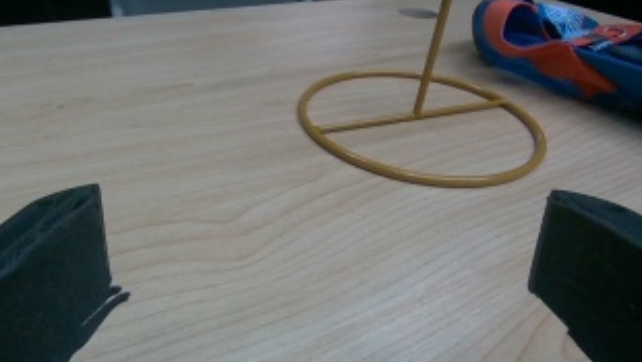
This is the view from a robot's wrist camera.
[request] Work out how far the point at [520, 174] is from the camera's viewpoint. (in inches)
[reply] 10.3
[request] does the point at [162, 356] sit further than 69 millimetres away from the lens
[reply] Yes.
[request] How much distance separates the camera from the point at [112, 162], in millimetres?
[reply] 238
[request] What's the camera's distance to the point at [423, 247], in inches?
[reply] 8.1
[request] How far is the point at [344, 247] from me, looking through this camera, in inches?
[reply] 7.9
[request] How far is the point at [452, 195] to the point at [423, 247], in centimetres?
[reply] 4.8
